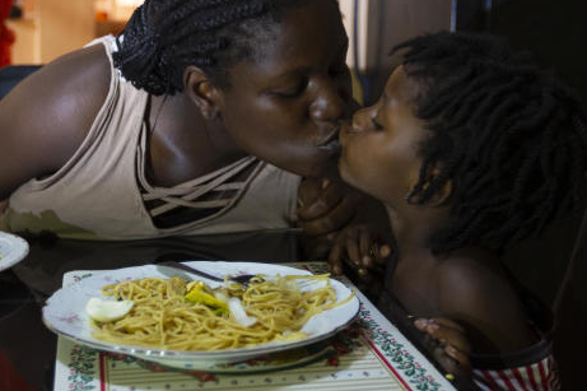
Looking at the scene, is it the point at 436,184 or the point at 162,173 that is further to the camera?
the point at 162,173

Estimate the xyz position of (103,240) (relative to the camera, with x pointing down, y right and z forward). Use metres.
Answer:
(0.07, -0.32, 1.41)

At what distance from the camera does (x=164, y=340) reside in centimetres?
78

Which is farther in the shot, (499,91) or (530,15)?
(530,15)

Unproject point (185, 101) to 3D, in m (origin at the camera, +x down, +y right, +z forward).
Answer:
(-0.18, -0.20, 1.54)

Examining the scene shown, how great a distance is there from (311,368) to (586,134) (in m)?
0.56

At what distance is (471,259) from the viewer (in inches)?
43.7

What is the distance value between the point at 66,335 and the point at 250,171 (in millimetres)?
842

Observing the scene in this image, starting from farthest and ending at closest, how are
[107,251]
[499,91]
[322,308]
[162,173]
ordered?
[162,173] > [107,251] > [499,91] > [322,308]

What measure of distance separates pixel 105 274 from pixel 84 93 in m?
0.60

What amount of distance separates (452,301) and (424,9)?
1.78m

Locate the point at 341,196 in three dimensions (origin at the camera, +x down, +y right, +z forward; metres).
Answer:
(0.00, 0.08, 1.39)

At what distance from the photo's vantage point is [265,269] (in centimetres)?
107

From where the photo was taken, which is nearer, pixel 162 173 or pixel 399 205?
pixel 399 205

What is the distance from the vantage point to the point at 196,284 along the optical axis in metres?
0.88

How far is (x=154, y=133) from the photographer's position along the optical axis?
5.03 feet

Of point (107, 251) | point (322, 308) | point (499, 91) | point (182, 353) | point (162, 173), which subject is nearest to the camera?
point (182, 353)

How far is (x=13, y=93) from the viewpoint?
155 cm

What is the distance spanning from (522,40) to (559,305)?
132 cm

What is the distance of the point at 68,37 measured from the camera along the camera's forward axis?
5.25 meters

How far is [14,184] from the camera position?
1.55 metres

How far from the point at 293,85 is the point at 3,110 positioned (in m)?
0.59

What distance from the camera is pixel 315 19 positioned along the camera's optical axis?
1303 millimetres
